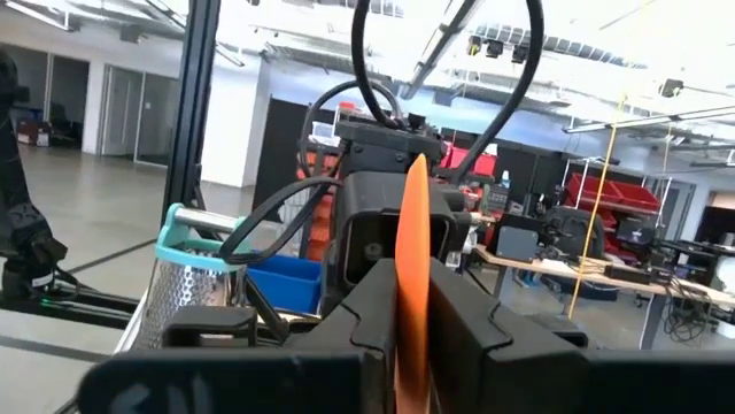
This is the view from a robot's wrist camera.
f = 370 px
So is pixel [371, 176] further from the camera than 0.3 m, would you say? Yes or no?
no
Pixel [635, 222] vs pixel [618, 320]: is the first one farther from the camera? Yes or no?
yes
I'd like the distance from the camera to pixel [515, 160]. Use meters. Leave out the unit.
4.65
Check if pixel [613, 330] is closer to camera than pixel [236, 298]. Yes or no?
no
